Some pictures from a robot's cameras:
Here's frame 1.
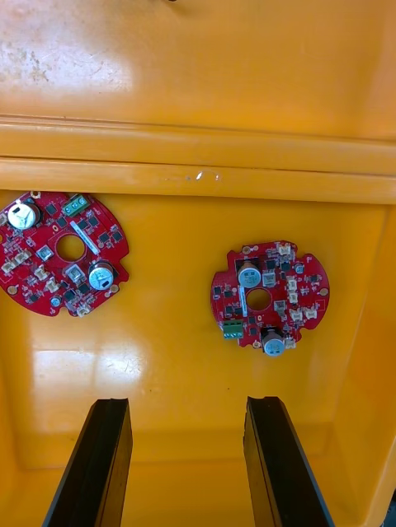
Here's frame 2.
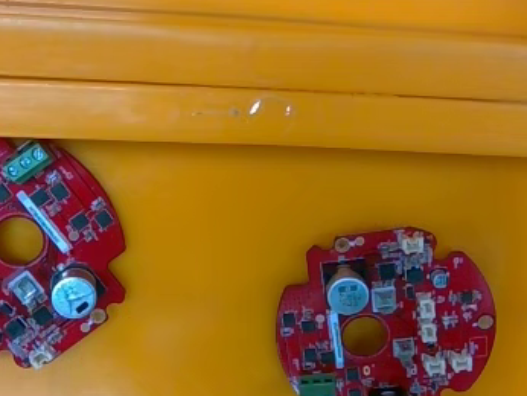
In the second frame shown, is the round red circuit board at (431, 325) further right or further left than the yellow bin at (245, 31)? Right.
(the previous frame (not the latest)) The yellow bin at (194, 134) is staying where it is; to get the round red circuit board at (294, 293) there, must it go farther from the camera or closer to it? Closer.
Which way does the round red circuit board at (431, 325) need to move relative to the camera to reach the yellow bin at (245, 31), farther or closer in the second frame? Closer.
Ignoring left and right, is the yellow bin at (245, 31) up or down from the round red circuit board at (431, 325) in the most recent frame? Up.
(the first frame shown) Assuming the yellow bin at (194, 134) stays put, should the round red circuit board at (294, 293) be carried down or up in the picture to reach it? Up.
